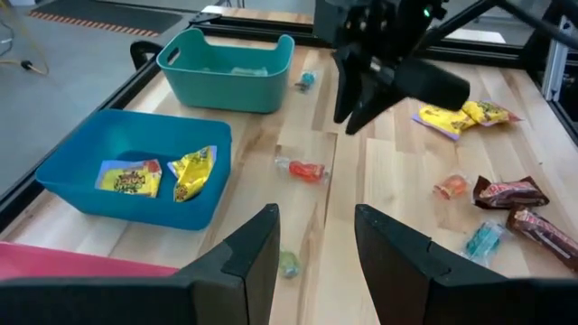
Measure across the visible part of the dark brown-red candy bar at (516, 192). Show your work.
True span ≈ 8.5 cm
Opposite edges: (473, 192), (543, 193)
Span in pixels = √((543 − 473)² + (193 − 192)²) = 70 px
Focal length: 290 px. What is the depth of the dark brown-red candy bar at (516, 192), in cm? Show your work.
Depth = focal length × true span ÷ span in pixels = 290 × 8.5 ÷ 70 = 35.2 cm
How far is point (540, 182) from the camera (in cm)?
39.2
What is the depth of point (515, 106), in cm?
50.9
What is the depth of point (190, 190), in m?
0.35
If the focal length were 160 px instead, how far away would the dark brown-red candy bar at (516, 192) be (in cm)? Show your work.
Depth = focal length × true span ÷ span in pixels = 160 × 8.5 ÷ 70 = 19.4 cm
